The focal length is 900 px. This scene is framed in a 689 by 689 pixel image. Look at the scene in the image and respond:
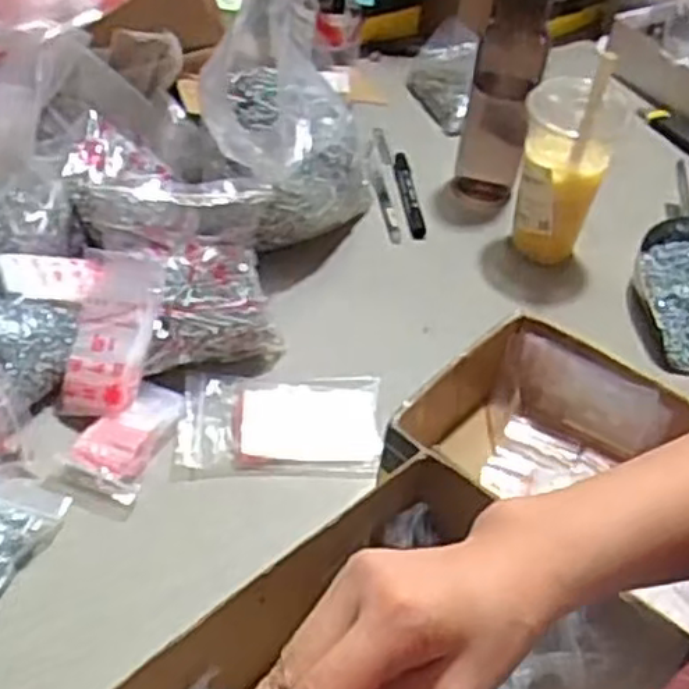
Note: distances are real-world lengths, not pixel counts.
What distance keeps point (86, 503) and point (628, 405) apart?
397mm

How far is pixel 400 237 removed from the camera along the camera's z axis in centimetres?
88.2

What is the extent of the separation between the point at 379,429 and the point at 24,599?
0.907 ft

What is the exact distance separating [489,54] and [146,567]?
55.8 cm

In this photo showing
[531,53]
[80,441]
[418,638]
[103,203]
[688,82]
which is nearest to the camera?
[418,638]

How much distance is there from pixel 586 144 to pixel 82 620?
55.0 cm

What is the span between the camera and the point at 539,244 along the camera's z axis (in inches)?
33.85

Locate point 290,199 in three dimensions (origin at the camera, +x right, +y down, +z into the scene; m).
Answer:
(-0.048, -0.128, 0.796)

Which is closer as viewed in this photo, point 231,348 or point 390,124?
point 231,348

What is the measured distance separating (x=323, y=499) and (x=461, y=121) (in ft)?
1.75

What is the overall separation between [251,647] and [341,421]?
24.0 centimetres

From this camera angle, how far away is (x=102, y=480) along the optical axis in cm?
63.6

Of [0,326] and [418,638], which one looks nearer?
[418,638]

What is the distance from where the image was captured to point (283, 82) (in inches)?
31.90

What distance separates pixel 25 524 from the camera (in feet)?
1.98

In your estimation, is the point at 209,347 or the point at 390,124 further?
the point at 390,124

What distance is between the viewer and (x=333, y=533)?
1.720ft

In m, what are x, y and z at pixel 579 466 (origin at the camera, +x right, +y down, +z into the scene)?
(0.180, 0.093, 0.693)

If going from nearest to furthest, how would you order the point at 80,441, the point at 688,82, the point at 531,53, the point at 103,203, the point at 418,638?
1. the point at 418,638
2. the point at 80,441
3. the point at 103,203
4. the point at 531,53
5. the point at 688,82

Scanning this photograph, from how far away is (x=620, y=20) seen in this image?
114.3cm

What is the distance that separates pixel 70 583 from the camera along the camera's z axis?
601 millimetres

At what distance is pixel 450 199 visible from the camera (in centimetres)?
93.0

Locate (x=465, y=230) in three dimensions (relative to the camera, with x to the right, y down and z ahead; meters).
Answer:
(0.121, -0.114, 0.899)
